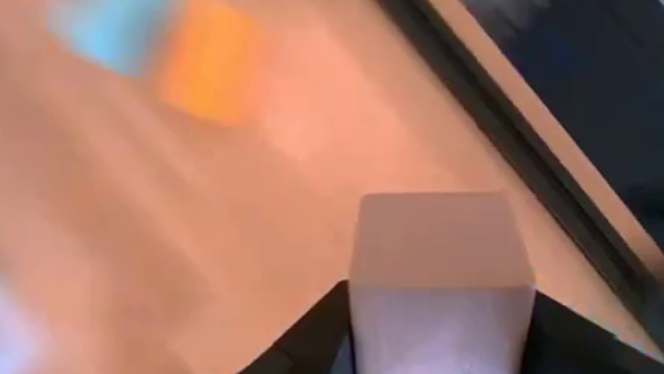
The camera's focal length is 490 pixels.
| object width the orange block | 5.6 centimeters. |
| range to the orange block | 27.6 centimeters. |
